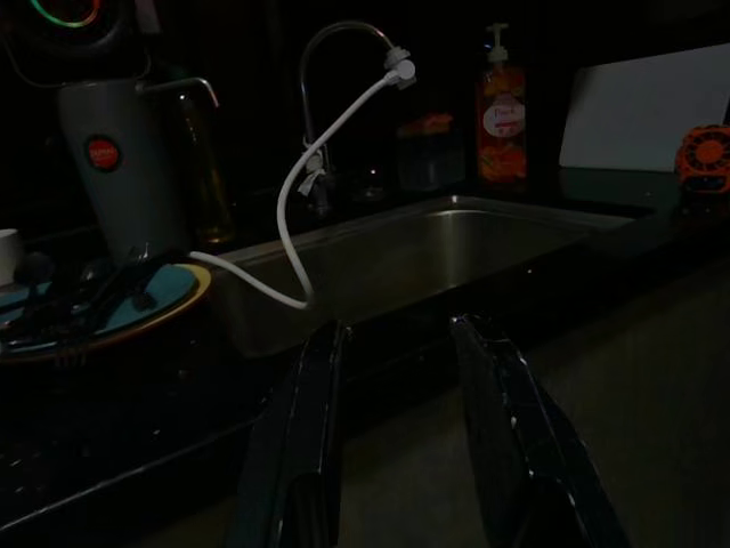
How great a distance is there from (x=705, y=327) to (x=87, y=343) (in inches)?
27.64

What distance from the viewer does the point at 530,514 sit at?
0.06m

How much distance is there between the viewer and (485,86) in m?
0.82

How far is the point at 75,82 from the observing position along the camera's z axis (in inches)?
21.91

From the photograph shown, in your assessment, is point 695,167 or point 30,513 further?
point 695,167

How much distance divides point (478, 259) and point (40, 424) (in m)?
0.69

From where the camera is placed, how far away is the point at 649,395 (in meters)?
0.56

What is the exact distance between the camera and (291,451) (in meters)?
0.07

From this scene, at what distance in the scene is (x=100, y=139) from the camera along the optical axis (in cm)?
57.1

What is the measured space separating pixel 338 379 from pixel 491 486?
3.3 centimetres

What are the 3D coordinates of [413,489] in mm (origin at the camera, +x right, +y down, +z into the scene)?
(44, 183, 385)

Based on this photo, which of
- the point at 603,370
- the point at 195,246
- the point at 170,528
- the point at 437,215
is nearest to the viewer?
the point at 170,528

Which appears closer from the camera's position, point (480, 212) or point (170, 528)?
point (170, 528)

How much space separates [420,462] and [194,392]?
0.629 feet

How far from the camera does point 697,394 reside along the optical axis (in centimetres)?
63.4

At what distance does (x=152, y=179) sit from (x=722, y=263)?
0.73 metres

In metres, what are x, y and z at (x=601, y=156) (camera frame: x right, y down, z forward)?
(0.456, -0.215, 0.866)

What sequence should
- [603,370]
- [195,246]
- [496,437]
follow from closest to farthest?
[496,437], [603,370], [195,246]

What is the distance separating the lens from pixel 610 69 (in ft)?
2.78

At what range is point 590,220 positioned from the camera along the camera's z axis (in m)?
0.66

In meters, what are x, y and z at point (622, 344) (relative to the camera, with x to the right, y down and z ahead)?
(0.288, 0.081, 0.503)

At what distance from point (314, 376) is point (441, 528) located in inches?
15.88

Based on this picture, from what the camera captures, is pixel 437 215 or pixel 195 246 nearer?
pixel 195 246
